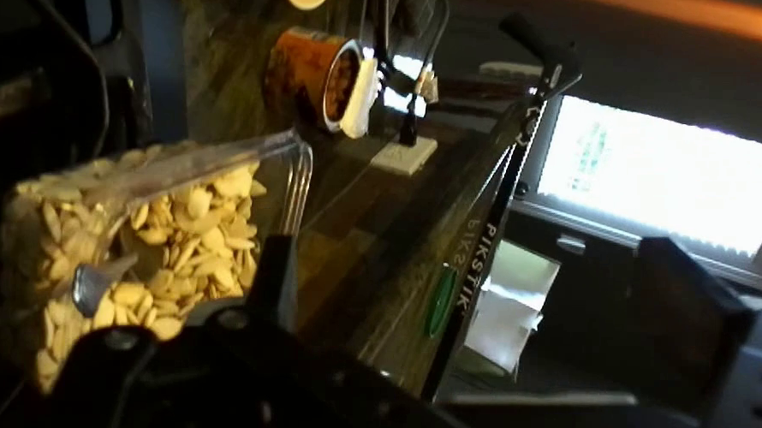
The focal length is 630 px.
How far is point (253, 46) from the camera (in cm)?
52.4
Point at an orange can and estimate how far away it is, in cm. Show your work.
Location: (314, 56)
Opposite edges: (301, 107), (322, 33)
Size in pixels = √((322 - 301)² + (107 - 33)²) = 77 px
True size ≈ 6.8 cm
Depth = focal length × true size / size in pixels = 630 × 6.8 / 77 = 55.6 cm
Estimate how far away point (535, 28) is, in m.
0.979
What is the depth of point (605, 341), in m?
3.182
